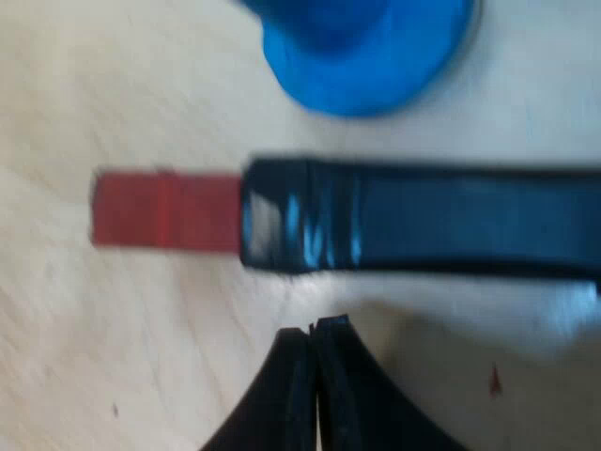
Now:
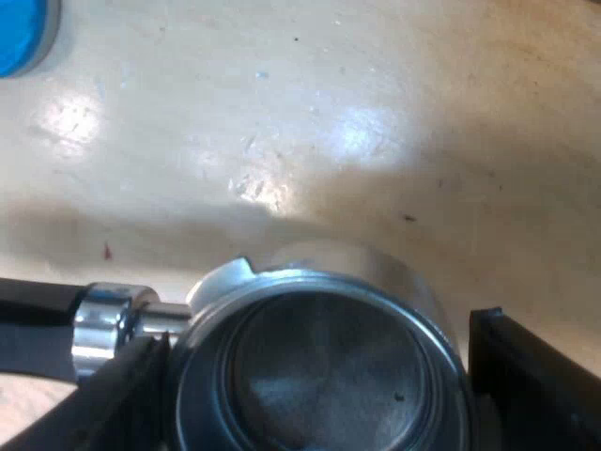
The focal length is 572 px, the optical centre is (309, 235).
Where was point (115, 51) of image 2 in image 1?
[561, 50]
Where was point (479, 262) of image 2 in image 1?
out of view
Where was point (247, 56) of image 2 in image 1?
out of view
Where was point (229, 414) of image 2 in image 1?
out of view
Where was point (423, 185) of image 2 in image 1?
out of view
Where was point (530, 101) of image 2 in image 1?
out of view
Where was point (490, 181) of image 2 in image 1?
out of view
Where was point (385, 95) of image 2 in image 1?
out of view
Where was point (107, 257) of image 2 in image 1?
[489, 394]
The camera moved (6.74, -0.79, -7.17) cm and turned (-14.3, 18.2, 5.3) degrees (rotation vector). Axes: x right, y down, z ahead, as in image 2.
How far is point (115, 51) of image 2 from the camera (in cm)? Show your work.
In image 1: (561, 50)
Lens distortion: small
Without the rotation = (561, 50) rotated by (14.3, -18.2, -5.3) degrees = (357, -118)
Shift in x = 357 - 115 = 242 px
Pixels from centre = 357 - 309 = 48 px
Depth = (focal length * move right - pixels from centre * move ahead) / shift = (572 * 6.74 - 48 * (-7.17)) / 242 = (3855.28 - (-344.16)) / 242 = 4199.44 / 242 = 17.4 cm
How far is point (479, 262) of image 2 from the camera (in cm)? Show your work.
In image 1: out of view, so can't triangulate
Estimated depth ≈ 16.9 cm
